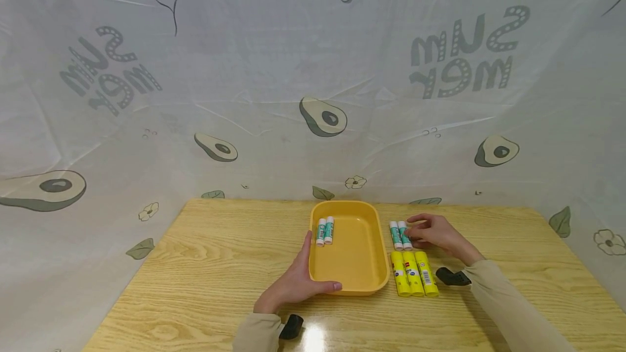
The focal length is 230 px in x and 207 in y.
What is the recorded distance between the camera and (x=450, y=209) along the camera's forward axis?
628mm

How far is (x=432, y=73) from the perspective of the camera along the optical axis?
0.38 m

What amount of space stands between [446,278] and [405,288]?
0.260 feet

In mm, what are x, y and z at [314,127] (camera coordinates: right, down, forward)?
(2, -109, 478)

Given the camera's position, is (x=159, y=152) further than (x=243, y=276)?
Yes

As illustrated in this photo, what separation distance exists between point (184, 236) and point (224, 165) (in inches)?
9.23

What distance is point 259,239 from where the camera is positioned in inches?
23.57

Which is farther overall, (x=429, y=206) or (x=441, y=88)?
(x=429, y=206)

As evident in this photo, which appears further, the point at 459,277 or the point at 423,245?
the point at 423,245

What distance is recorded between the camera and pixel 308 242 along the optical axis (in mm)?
503

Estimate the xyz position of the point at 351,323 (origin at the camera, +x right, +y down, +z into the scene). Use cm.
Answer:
(7.2, 30.3, 43.9)

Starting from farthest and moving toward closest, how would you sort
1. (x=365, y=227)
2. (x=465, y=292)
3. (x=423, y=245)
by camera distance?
(x=365, y=227)
(x=423, y=245)
(x=465, y=292)

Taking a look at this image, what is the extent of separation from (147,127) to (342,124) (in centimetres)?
43.2

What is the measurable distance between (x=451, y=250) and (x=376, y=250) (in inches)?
5.99

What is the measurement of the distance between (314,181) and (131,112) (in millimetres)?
433

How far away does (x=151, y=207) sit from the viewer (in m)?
0.57

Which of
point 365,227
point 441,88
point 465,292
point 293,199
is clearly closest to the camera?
point 441,88

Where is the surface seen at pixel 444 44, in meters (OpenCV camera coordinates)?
(0.195, -0.215, 0.349)

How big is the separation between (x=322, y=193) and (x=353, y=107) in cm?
29.3

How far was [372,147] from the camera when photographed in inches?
19.91

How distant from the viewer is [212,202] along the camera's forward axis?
27.87 inches

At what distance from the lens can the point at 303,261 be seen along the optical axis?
18.55 inches

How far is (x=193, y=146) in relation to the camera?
56.2 centimetres
